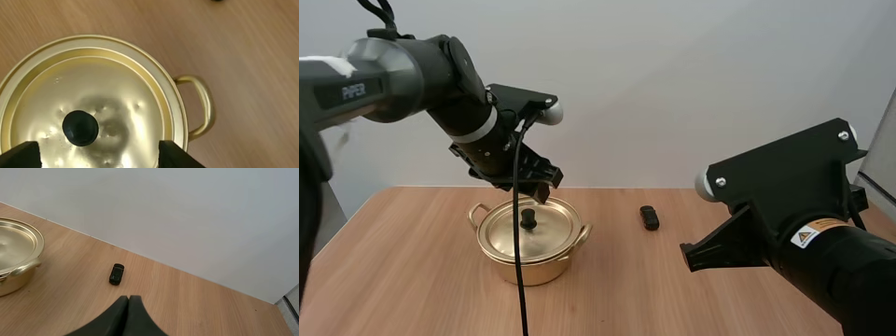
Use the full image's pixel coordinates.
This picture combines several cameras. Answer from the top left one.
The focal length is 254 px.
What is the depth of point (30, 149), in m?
0.111
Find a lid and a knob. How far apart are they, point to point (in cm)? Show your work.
Lid: at (121, 120), depth: about 21.1 cm
Knob: at (80, 127), depth: about 18.3 cm
Difference in the image plane: about 2.9 cm
Depth difference = 21.1 - 18.3 = 2.8 cm
Total distance = sqrt(difference in the image plane^2 + depth difference^2) = sqrt(2.9^2 + 2.8^2) = 4.0 cm
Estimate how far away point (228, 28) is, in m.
0.312
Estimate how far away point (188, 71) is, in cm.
29.9
